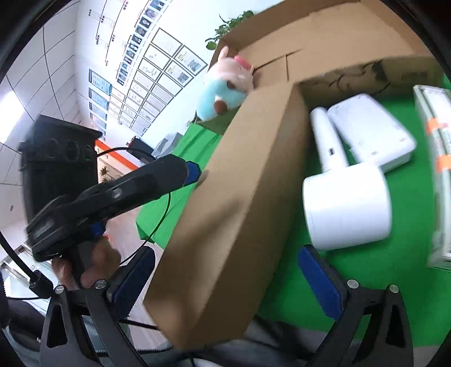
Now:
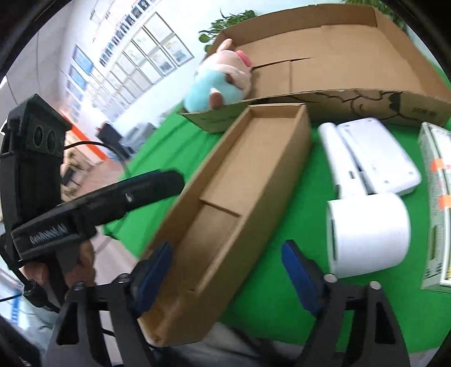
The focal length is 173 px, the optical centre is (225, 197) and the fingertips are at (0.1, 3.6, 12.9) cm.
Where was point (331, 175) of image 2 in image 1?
[318, 155]
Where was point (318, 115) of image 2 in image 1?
[316, 103]
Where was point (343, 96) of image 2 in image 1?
[327, 79]
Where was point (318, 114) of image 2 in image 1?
[315, 103]
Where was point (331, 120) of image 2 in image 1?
[323, 105]
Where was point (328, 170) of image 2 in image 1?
[317, 152]
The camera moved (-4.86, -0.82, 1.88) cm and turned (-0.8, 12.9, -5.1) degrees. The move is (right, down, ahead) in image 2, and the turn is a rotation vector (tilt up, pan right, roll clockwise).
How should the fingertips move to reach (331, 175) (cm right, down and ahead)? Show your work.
In image 1: (318, 155)
Lens distortion: large, but it mostly cancels out here
Corrected for the turn = (318, 155) rotated by (0.8, -12.9, 5.1) degrees = (276, 162)
Disparity in x = 276 - 331 = -55 px
Pixels from centre = 276 - 225 = 51 px
Depth = (focal length * move right - pixels from centre * move ahead) / disparity = (173 * (-4.86) - 51 * 1.88) / (-55) = (-840.78 - 95.88) / (-55) = -936.66 / (-55) = 17.0 cm
Right of the camera ≈ 12.1 cm
Down from the camera ≈ -2.4 cm
From the fingertips = (right, down, depth) - fingertips = (12.1, -2.4, 17.0) - (0.1, 3.6, 12.9) = (12.0, -6.0, 4.1) cm
Would the fingertips close on that exact spot? no
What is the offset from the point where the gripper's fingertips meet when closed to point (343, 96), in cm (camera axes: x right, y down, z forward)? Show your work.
In image 1: (327, 79)
Lens distortion: too large to triangulate
Estimated depth ≈ 15.8 cm
Right of the camera ≈ 15.5 cm
Down from the camera ≈ -13.2 cm
From the fingertips = (right, down, depth) - fingertips = (15.5, -13.2, 15.8) - (0.1, 3.6, 12.9) = (15.4, -16.8, 2.9) cm
Would the fingertips close on that exact spot? no
